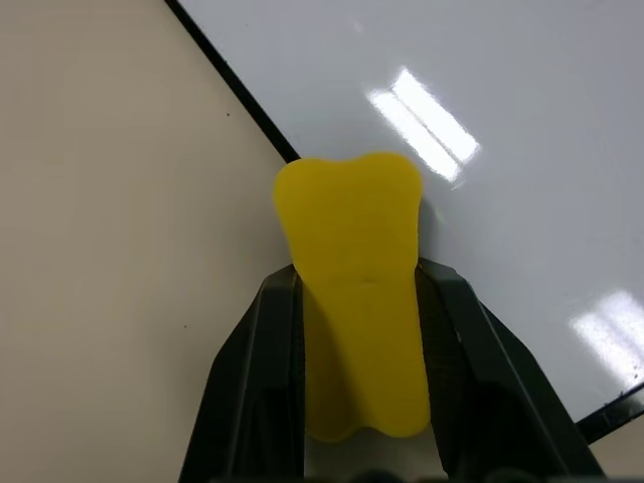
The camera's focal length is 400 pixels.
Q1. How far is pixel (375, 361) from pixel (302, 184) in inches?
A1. My estimate is 1.7 inches.

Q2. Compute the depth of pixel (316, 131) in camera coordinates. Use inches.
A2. 4.7 inches.

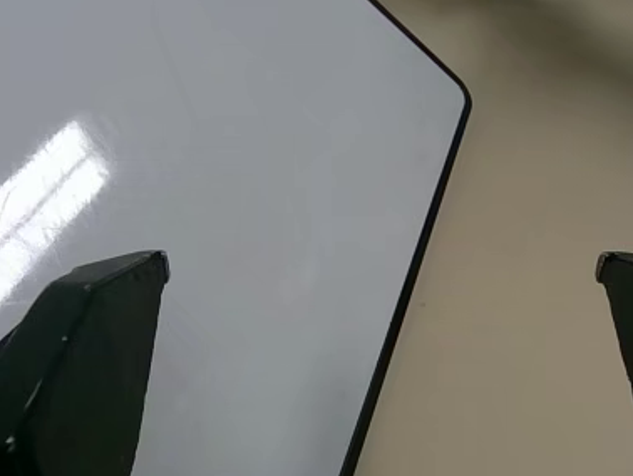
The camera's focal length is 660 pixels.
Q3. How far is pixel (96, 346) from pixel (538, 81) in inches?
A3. My estimate is 13.1 inches.

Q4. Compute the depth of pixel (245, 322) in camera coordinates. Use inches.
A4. 8.0 inches.

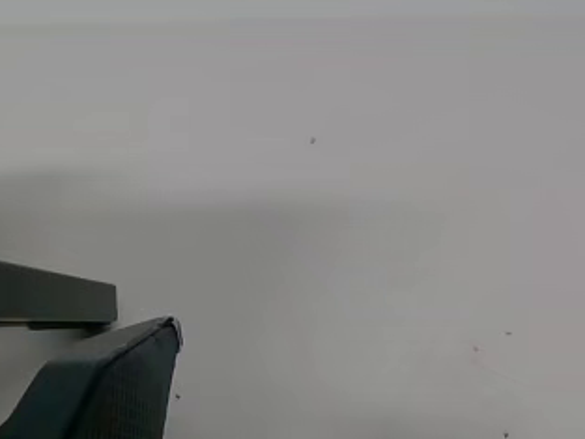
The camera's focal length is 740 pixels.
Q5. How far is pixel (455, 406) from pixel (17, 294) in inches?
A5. My estimate is 3.6 inches.

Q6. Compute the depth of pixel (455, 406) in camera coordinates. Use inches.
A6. 6.0 inches.

